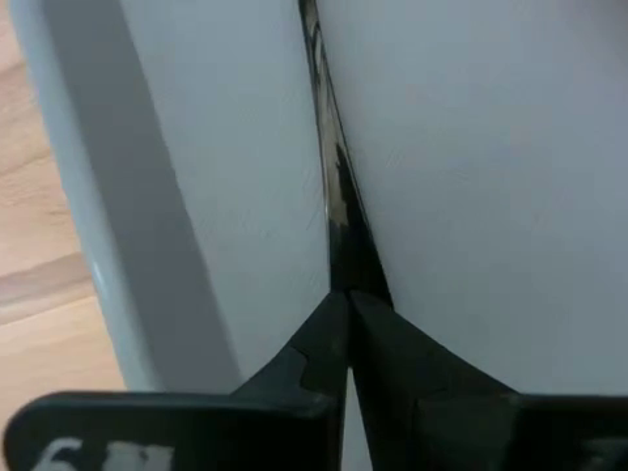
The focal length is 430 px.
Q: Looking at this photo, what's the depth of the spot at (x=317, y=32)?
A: The depth is 117 millimetres.
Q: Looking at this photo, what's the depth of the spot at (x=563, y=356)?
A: The depth is 111 millimetres.
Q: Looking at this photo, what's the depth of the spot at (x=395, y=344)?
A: The depth is 75 millimetres.
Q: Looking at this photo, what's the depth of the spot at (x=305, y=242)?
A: The depth is 121 millimetres.
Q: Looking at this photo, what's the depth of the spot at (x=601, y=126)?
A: The depth is 107 millimetres.
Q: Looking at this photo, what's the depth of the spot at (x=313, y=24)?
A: The depth is 117 millimetres.
